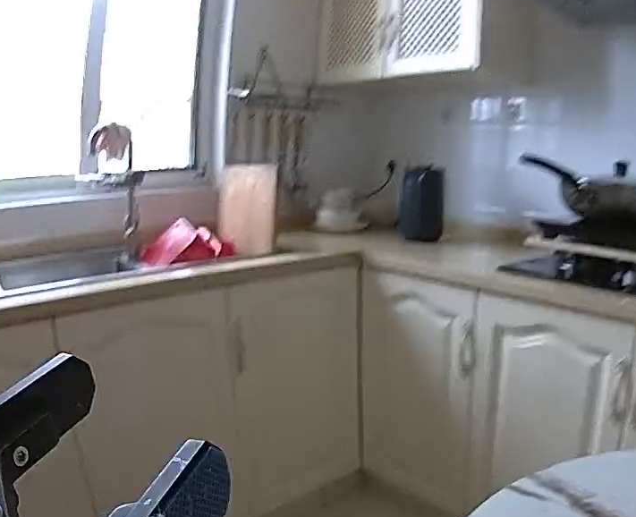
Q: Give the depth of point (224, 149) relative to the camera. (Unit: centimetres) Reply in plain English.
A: Maybe 183 centimetres.
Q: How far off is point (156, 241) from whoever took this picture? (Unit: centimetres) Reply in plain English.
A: Approximately 151 centimetres.
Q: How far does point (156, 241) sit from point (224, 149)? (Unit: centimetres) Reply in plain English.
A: Around 47 centimetres.
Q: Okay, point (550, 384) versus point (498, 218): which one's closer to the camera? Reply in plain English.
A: Point (550, 384) sits closer.
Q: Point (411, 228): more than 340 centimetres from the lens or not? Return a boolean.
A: False
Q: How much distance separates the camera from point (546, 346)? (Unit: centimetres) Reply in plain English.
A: It's 111 centimetres away.
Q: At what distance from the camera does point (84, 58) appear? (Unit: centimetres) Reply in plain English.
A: Somewhere near 161 centimetres.
